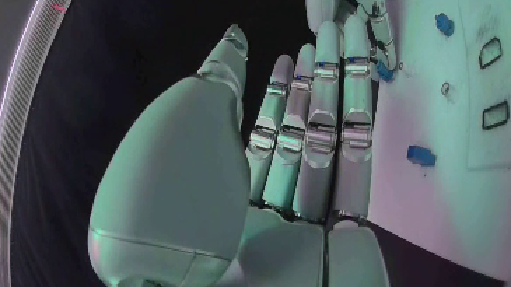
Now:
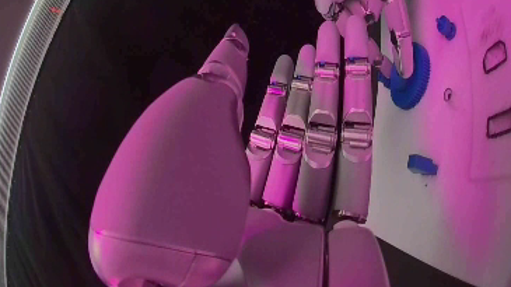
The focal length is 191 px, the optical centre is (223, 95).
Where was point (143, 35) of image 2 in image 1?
[145, 32]
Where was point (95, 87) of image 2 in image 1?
[98, 84]
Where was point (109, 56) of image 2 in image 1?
[112, 53]
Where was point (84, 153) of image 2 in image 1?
[88, 149]
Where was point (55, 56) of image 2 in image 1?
[57, 54]
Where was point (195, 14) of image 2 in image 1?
[197, 11]
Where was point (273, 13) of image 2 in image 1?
[274, 9]
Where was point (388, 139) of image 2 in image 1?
[385, 132]
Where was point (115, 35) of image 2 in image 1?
[117, 32]
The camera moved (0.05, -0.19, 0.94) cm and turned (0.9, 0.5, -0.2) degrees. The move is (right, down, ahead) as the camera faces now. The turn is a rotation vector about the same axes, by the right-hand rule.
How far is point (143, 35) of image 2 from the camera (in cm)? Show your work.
Same point in image 1: (145, 32)
Lens distortion: too large to triangulate
Estimated depth ≈ 70.0 cm
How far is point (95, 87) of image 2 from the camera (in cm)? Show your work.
Same point in image 1: (98, 84)
Lens distortion: too large to triangulate
Estimated depth ≈ 68.5 cm
